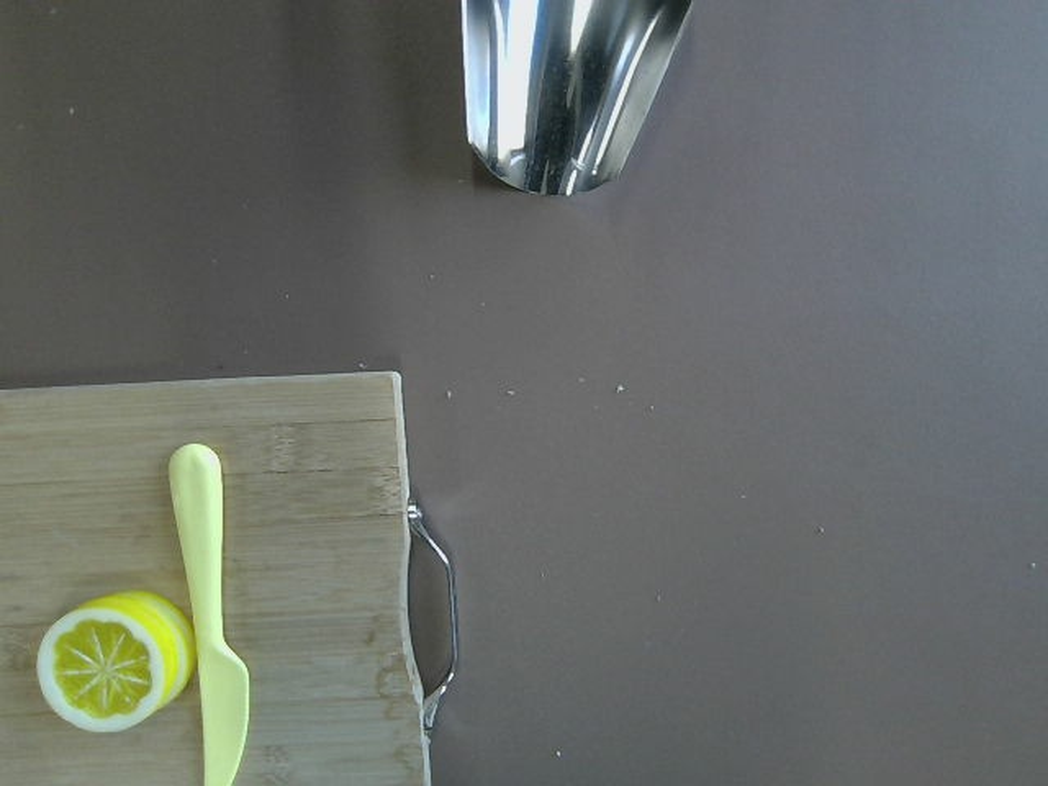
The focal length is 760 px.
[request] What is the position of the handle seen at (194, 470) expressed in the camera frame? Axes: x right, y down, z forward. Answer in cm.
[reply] -14.8, 3.6, 33.7
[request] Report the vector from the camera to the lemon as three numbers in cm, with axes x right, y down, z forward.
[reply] -18.2, 11.8, 33.7
